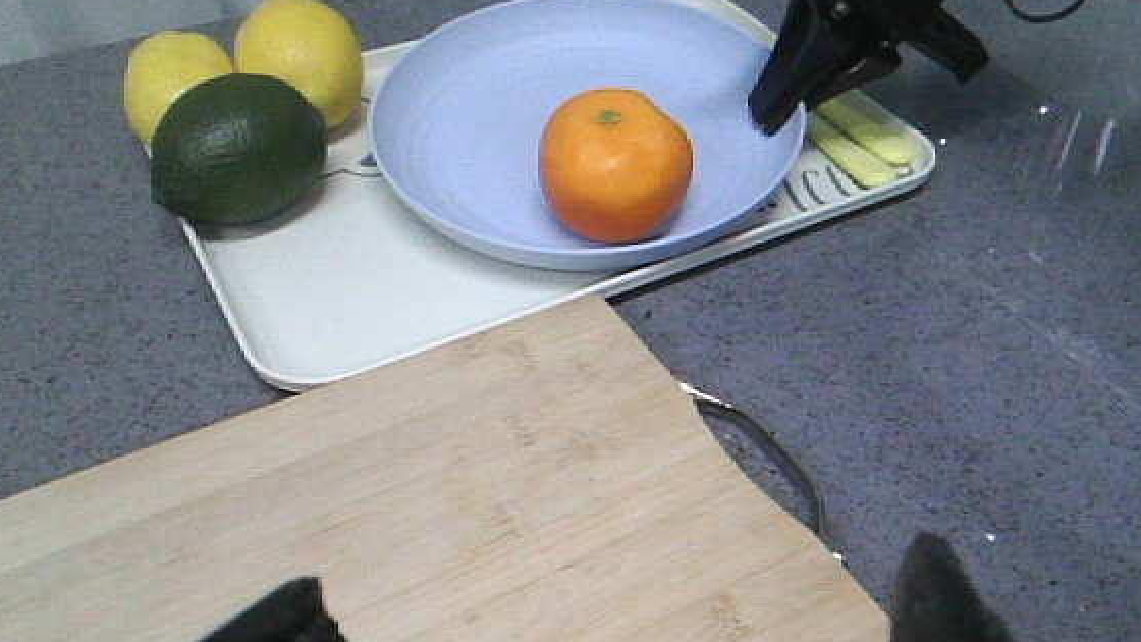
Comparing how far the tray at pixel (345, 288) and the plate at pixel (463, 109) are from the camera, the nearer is the tray.
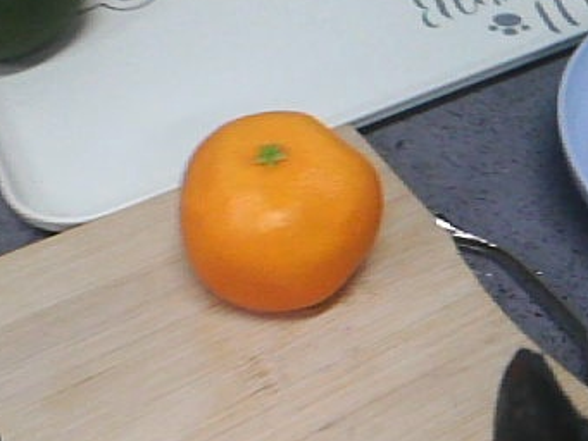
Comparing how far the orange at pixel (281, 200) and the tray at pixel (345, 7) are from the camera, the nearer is the orange.
